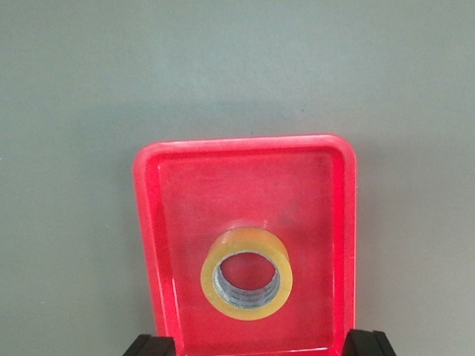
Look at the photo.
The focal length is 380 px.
Operator: At the same range, which of the tape at pixel (242, 304) or the red tray at pixel (286, 186) would return fewer points to a depth camera?
Robot: the tape
Operator: Which would leave more of the scene visible when the robot holds it up to its camera, the tape at pixel (242, 304) or the red tray at pixel (286, 186)?
Robot: the tape
